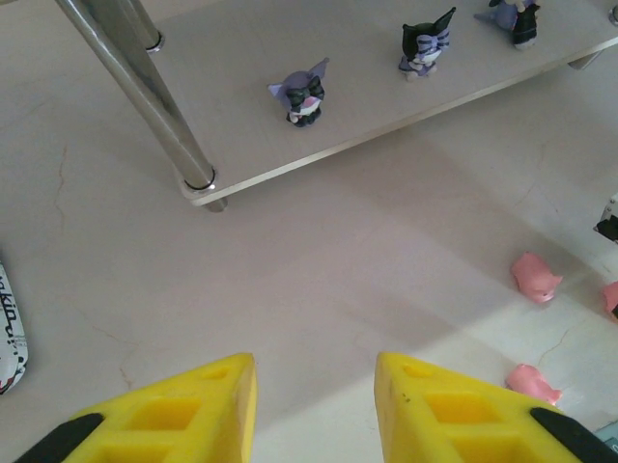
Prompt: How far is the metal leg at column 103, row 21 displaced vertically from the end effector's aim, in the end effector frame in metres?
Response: 0.083 m up

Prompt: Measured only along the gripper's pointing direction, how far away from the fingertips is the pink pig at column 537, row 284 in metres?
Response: 0.232 m

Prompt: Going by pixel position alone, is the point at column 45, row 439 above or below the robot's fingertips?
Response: below

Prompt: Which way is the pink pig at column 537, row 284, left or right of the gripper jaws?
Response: right

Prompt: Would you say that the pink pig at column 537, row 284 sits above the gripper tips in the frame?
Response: yes

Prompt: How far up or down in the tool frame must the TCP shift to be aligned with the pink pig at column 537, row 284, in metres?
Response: 0.128 m down

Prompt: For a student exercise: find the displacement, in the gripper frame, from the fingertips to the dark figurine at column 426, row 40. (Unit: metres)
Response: 0.095 m right, 0.079 m up, 0.290 m forward

